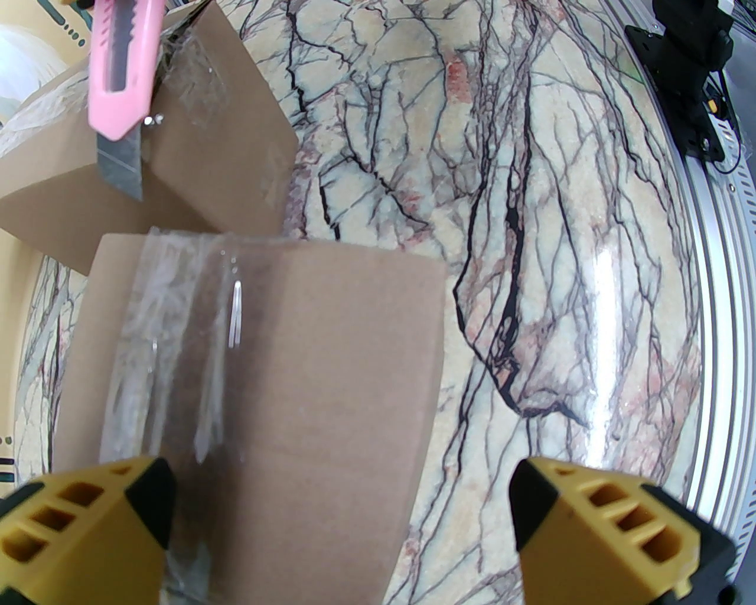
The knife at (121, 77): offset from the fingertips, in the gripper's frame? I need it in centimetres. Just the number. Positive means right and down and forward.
[-6.4, -10.0, 5.9]
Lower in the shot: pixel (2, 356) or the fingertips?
the fingertips
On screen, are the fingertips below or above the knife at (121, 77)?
below
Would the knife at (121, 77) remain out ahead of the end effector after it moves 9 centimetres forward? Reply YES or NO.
NO
